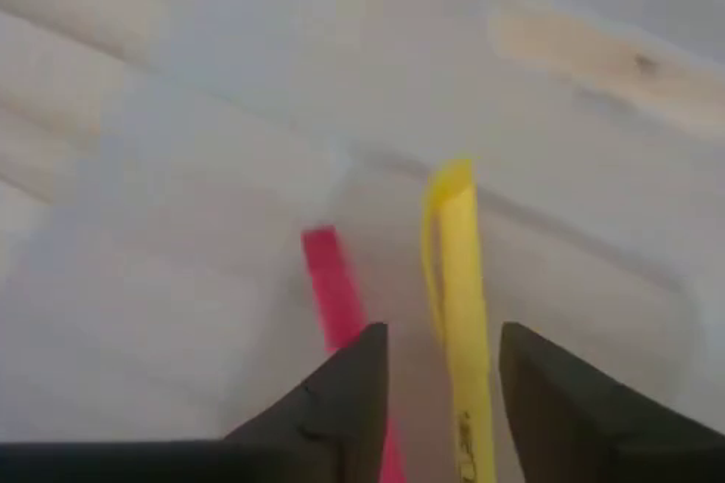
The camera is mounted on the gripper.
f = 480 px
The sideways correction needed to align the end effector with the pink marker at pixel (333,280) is 3 centimetres to the left.
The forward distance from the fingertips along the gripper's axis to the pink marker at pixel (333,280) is 4 centimetres.
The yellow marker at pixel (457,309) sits 13 centimetres from the camera.
